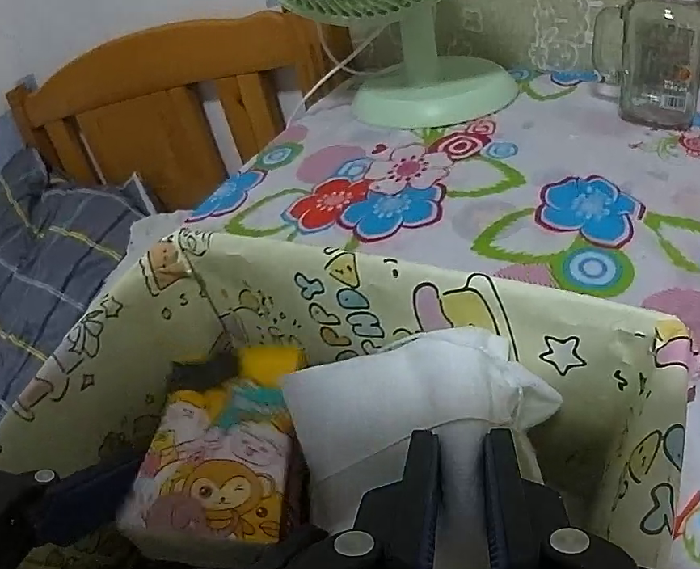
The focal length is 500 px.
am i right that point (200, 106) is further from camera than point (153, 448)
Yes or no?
Yes.

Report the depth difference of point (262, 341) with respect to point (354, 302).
43 mm.

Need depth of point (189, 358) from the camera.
208 mm.

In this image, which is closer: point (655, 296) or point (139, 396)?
Point (139, 396).

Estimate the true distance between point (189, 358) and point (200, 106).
702 mm.

